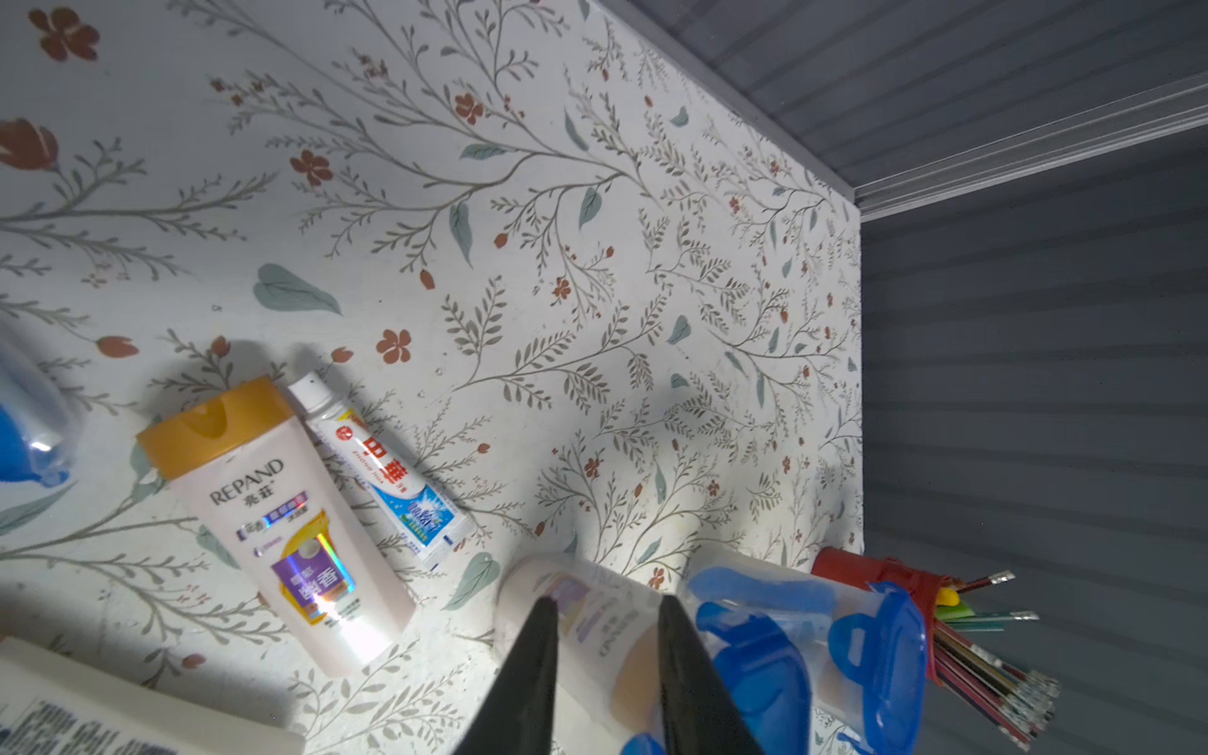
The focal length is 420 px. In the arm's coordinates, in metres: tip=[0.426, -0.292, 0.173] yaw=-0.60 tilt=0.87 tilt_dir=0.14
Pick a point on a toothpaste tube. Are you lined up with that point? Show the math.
Toothpaste tube: pixel (386, 476)
Spot straight below the gripper: (408, 509)
Offset right in the image: about -0.011 m
Offset up in the image: about 0.016 m
Image right, in the arm's axes = (cos(yaw), sin(yaw)) = (cos(-0.60), sin(-0.60)) = (0.825, -0.565)
Image up, in the arm's axes = (-sin(yaw), cos(yaw)) = (0.565, 0.825)
Move = offset right * image right + offset up * image up = -0.011 * (0.825, -0.565) + 0.016 * (0.565, 0.825) = (0.000, 0.019) m
Goal = tip + move = (0.426, -0.292) + (0.000, 0.019) = (0.426, -0.273) m
Distance to move = sqrt(0.000^2 + 0.019^2) = 0.019 m
Lined up (within 0.02 m)? 0.019 < 0.02, so yes
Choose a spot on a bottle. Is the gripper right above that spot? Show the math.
Bottle: pixel (608, 627)
Spot straight below the gripper: (408, 509)
Offset right in the image: about 0.059 m
Offset up in the image: about -0.042 m
Image right, in the arm's axes = (cos(yaw), sin(yaw)) = (cos(-0.60), sin(-0.60)) = (0.825, -0.565)
Image up, in the arm's axes = (-sin(yaw), cos(yaw)) = (0.565, 0.825)
Move = offset right * image right + offset up * image up = 0.059 * (0.825, -0.565) + (-0.042) * (0.565, 0.825) = (0.025, -0.068) m
Goal = tip + move = (0.426, -0.292) + (0.025, -0.068) = (0.451, -0.360) m
Distance to move = sqrt(0.025^2 + (-0.068)^2) = 0.072 m
Lined up (within 0.02 m)? 0.072 >= 0.02, so no
